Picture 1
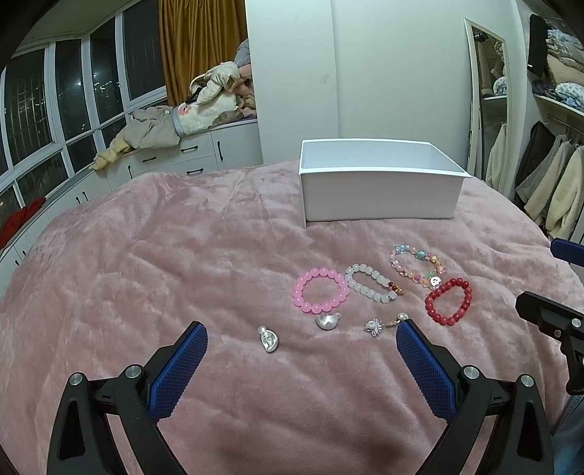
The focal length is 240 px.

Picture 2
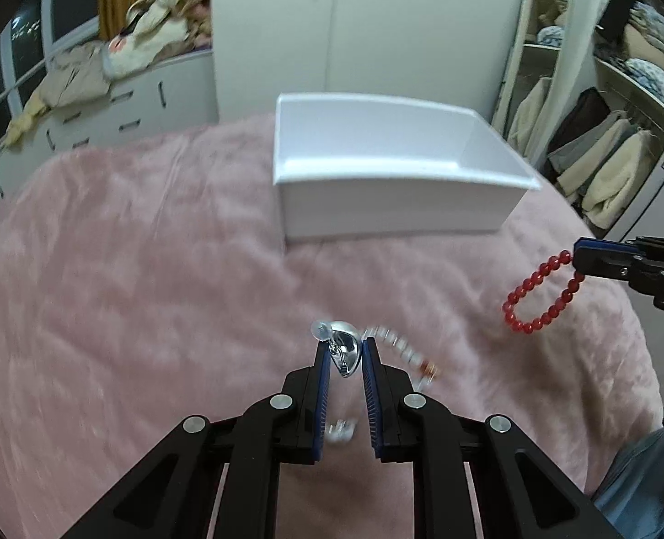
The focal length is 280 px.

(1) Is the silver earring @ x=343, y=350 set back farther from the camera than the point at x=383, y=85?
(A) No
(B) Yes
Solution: (A) No
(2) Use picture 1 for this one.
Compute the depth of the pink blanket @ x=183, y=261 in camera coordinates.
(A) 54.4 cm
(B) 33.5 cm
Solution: (B) 33.5 cm
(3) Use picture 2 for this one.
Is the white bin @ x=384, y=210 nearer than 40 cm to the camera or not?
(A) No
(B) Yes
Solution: (B) Yes
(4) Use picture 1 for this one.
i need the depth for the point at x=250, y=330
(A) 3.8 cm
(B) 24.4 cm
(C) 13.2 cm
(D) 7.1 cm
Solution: (B) 24.4 cm
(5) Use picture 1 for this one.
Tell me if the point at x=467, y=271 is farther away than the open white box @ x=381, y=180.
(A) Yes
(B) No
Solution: (B) No
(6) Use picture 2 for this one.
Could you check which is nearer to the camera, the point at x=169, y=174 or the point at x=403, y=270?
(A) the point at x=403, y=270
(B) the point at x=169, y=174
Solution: (A) the point at x=403, y=270
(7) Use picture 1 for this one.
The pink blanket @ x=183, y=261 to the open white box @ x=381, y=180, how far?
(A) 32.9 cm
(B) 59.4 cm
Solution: (A) 32.9 cm
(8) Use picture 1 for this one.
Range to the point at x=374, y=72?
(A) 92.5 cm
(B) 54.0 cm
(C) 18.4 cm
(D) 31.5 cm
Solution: (A) 92.5 cm
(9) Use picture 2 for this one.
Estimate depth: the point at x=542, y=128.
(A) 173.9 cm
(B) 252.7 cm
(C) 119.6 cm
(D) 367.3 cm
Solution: (C) 119.6 cm
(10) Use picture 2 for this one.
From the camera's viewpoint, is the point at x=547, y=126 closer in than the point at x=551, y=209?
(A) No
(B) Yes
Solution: (A) No
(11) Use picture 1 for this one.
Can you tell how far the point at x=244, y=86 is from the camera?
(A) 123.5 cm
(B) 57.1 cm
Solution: (A) 123.5 cm
